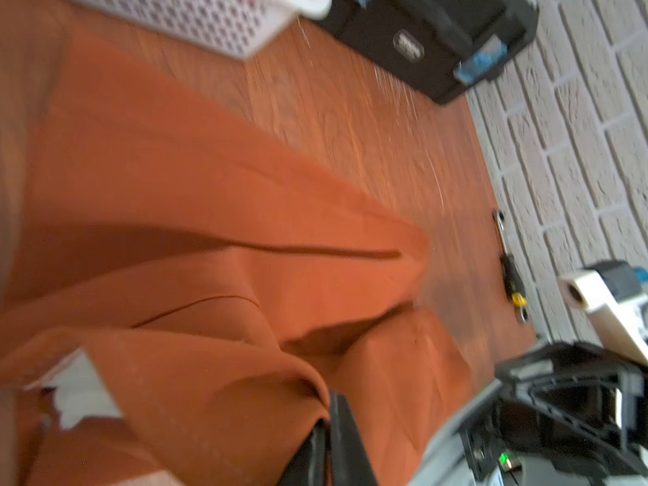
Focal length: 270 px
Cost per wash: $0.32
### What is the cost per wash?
$0.32 per wash

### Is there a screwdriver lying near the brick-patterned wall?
Yes, a screwdriver is lying near the brick-patterned wall.

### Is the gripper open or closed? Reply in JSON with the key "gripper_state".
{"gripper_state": "closed"}

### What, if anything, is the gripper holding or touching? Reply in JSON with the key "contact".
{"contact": "orange cloth"}

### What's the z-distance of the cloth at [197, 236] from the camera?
Approx. 22.8 cm

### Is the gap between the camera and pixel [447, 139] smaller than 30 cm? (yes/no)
No

